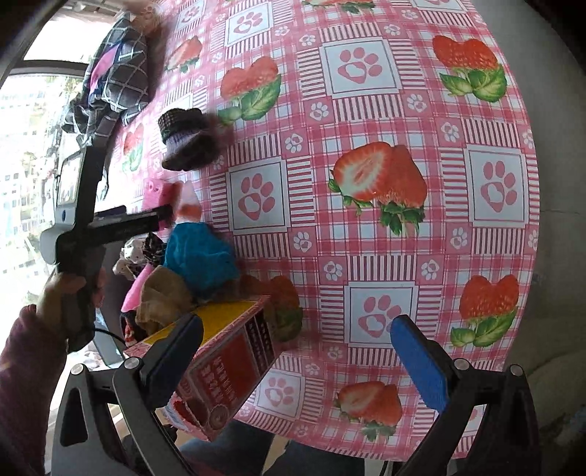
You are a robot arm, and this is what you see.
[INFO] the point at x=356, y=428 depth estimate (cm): 21
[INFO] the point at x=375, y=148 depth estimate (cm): 18
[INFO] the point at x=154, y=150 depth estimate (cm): 27
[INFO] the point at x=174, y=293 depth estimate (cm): 21
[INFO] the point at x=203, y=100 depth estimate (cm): 22
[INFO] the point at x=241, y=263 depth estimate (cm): 25
